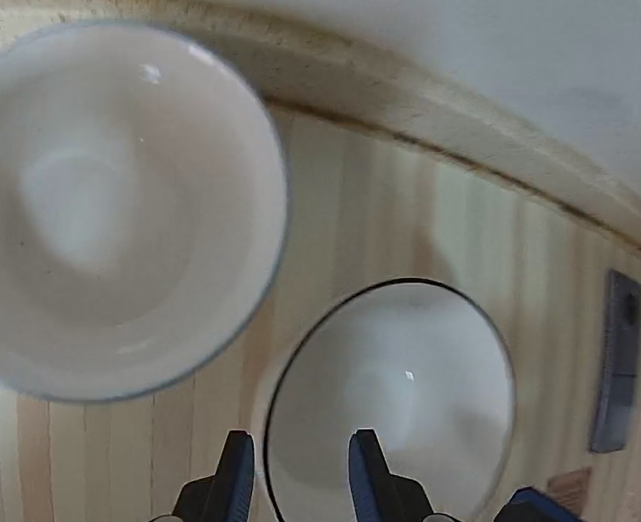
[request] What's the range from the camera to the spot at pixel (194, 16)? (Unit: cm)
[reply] 16 cm
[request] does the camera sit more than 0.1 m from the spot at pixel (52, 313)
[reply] yes
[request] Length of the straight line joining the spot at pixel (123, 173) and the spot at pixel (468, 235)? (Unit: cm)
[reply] 20 cm
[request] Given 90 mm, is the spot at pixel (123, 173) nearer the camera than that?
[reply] no
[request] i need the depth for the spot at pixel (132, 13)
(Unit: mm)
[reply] 154 mm
